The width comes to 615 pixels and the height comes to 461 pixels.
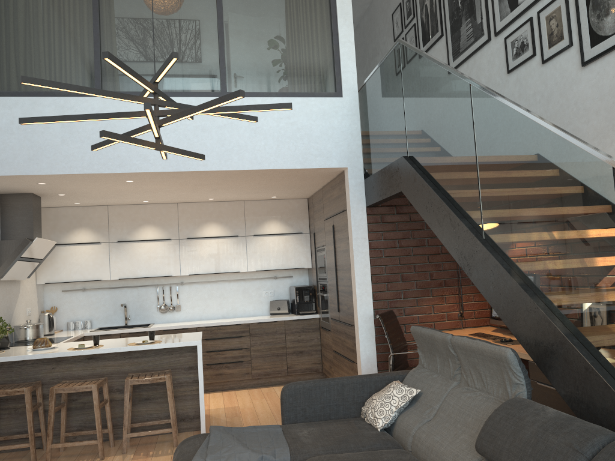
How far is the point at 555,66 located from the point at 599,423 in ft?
9.75

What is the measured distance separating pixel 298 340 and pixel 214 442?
3.69m

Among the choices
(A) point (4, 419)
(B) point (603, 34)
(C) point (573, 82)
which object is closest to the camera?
(B) point (603, 34)

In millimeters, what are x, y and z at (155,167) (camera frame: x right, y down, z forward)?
(-1389, -578, 4858)

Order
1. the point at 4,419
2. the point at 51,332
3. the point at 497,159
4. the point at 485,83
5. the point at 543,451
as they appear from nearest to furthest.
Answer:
the point at 543,451 → the point at 497,159 → the point at 4,419 → the point at 485,83 → the point at 51,332

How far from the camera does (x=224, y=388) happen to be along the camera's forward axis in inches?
260

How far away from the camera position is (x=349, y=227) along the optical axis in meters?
5.23

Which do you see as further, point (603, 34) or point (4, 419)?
point (4, 419)

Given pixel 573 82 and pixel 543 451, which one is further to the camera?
pixel 573 82

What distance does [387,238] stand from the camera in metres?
5.22

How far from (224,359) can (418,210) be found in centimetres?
367

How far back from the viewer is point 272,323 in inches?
265

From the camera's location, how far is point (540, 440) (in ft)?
6.89

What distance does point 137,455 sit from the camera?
4.34m

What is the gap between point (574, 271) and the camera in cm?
236

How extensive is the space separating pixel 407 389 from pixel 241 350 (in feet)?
11.7

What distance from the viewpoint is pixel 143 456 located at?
4.32m

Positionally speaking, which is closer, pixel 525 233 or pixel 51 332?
pixel 525 233

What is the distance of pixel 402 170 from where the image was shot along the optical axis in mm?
4220

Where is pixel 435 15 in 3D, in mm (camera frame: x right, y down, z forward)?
(1483, -2501, 6187)

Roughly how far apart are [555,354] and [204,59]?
403cm

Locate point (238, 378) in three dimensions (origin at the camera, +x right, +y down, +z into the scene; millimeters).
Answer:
(-860, 1835, 6602)

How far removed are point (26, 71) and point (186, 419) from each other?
3.48m
